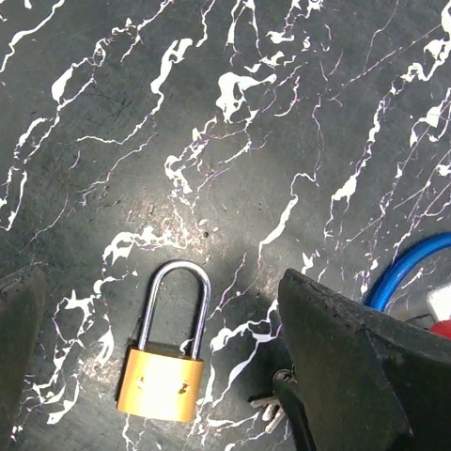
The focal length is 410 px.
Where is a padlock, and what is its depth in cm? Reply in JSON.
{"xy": [162, 376], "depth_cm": 29.0}
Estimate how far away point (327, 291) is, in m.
0.119
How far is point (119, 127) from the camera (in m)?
0.304
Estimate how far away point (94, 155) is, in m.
0.300
